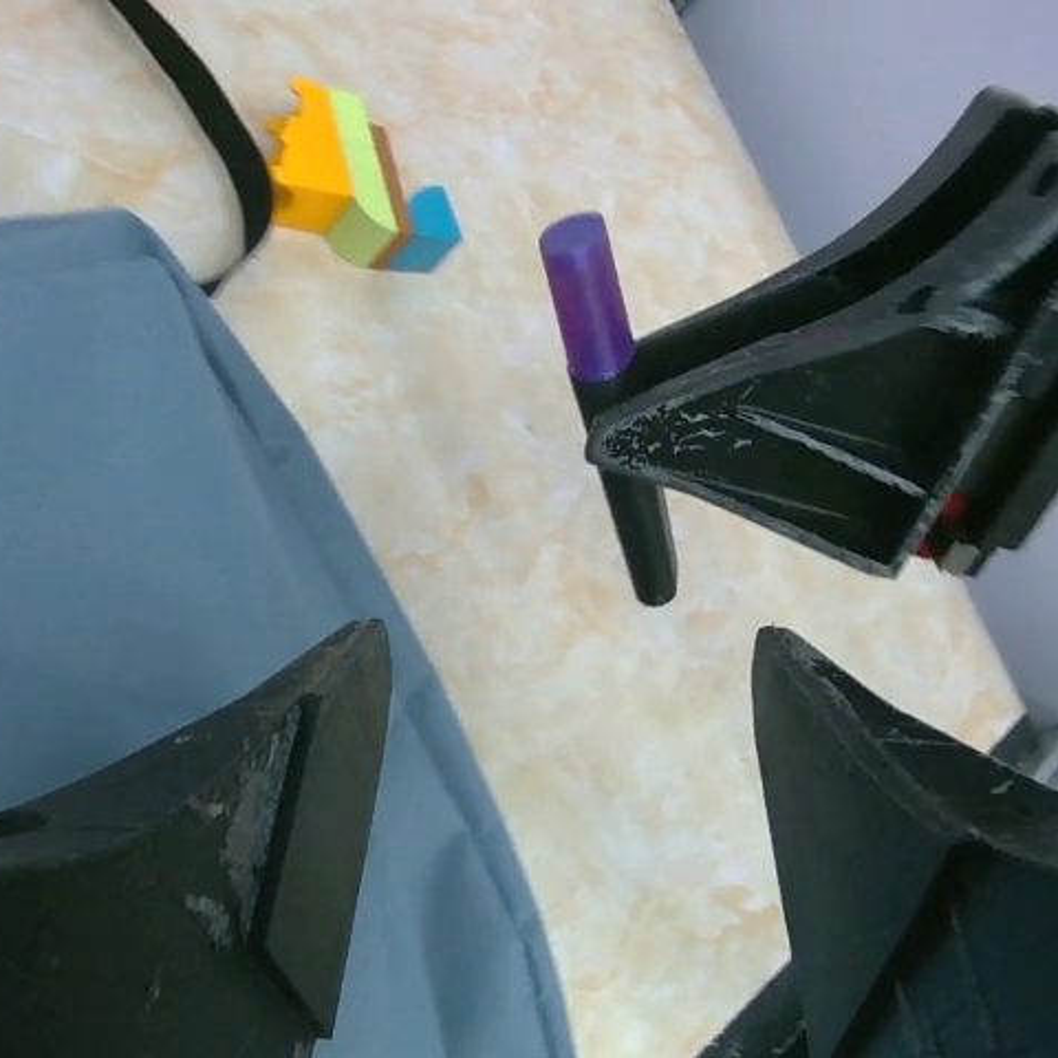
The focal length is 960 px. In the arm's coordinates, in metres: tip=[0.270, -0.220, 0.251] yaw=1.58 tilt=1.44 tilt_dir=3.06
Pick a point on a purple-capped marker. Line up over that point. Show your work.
Purple-capped marker: at (578, 252)
Spot straight below the gripper: (138, 883)
Gap right in the image ≈ 0.009 m
Gap up in the image ≈ 0.102 m
Image right, in the arm's axes = (cos(yaw), sin(yaw)) = (cos(1.58), sin(1.58)) = (-0.009, 1.000)
Image up, in the arm's axes = (-sin(yaw), cos(yaw)) = (-1.000, -0.009)
Move = gap right × image right + gap up × image up = 0.009 × (-0.009, 1.000) + 0.102 × (-1.000, -0.009) = (-0.102, 0.008) m
New position = tip + move = (0.270, -0.220) + (-0.102, 0.008) = (0.168, -0.212) m
Distance to move = √((-0.102)² + 0.008²) = 0.102 m
Lined up before moving (within 0.02 m)? 0.102 ≥ 0.02, so no
